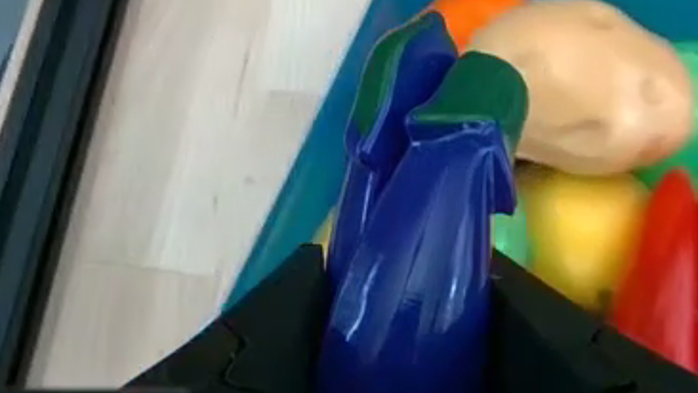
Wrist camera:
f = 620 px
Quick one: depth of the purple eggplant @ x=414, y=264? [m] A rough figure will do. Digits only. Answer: 0.08
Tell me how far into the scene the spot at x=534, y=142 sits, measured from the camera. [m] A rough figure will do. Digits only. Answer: 0.15
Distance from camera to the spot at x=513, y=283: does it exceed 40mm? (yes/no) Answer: yes
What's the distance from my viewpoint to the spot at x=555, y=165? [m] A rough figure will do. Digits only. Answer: 0.15
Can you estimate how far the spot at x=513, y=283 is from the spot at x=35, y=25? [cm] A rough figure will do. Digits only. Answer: 17
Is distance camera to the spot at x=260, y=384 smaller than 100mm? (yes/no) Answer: yes
